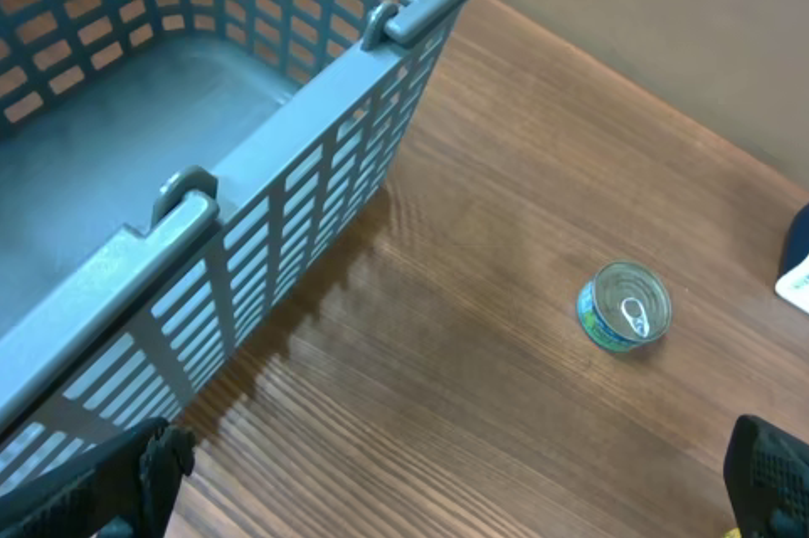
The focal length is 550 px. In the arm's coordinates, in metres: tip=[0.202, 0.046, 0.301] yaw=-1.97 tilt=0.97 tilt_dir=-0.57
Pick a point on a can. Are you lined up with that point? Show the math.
Can: at (624, 300)
Going straight down, the gripper lands at: (333, 518)
Error right in the picture ≈ 0.226 m
Error up in the picture ≈ 0.176 m
Picture right, in the arm's axes = (cos(yaw), sin(yaw)) = (cos(-1.97), sin(-1.97)) = (-0.389, -0.921)
Picture up, in the arm's axes = (-sin(yaw), cos(yaw)) = (0.921, -0.389)
Move = error right · picture right + error up · picture up = 0.226 · (-0.389, -0.921) + 0.176 · (0.921, -0.389) = (0.074, -0.277) m
Goal = tip + move = (0.202, 0.046) + (0.074, -0.277) = (0.276, -0.231) m
Distance to move = √(0.074² + (-0.277)²) = 0.287 m
Lined up (within 0.02 m)? 0.287 ≥ 0.02, so no
